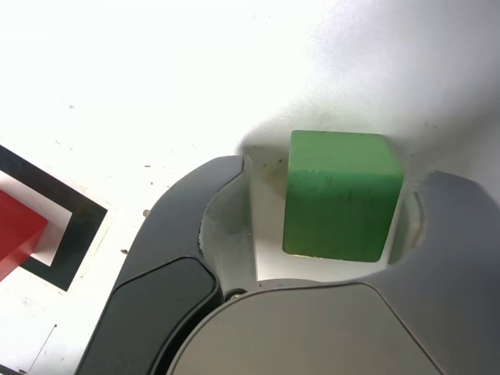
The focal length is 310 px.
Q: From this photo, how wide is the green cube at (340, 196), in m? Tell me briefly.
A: Approximately 0.038 m.
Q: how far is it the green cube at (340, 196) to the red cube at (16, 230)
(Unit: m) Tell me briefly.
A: My estimate is 0.186 m.
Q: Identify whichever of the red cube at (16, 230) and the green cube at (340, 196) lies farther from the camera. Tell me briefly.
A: the red cube
